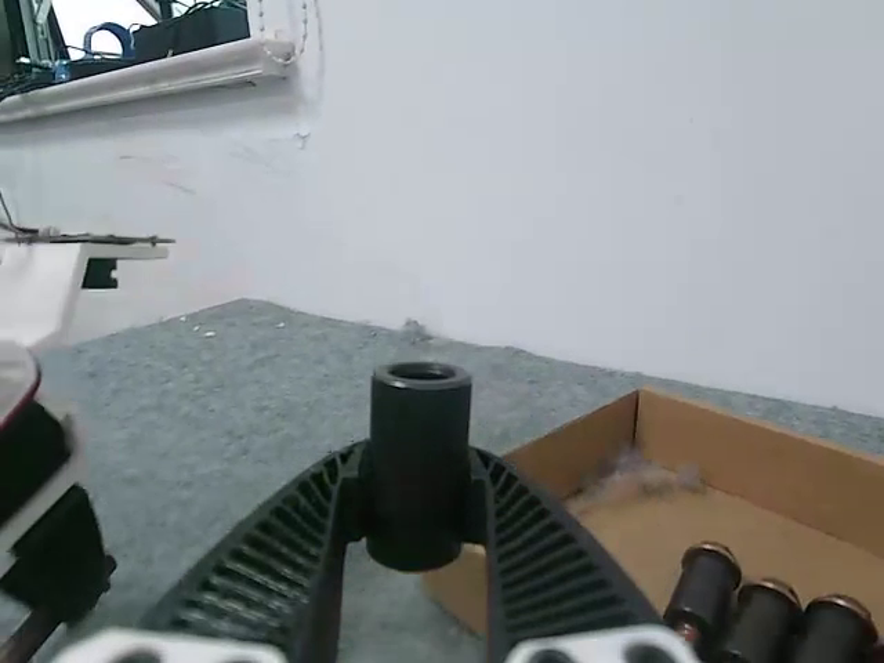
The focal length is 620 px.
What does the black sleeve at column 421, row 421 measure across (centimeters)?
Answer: 2 cm.
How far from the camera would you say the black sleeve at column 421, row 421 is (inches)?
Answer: 4 in.
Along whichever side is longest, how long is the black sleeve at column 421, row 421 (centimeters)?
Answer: 4 cm.
